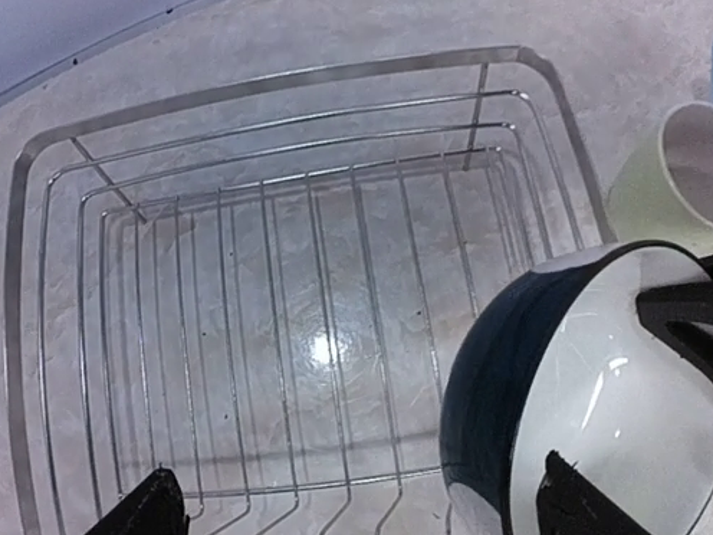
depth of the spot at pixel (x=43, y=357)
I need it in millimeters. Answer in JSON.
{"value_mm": 325}
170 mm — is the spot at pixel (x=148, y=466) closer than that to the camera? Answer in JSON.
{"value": false}
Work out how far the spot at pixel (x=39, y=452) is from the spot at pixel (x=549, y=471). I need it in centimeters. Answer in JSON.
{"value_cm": 36.7}
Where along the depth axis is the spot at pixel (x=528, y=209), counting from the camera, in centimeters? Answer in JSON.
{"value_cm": 33.7}
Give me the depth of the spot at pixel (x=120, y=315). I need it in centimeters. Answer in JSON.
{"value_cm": 33.4}
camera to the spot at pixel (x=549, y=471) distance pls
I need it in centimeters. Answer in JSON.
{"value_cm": 9.1}
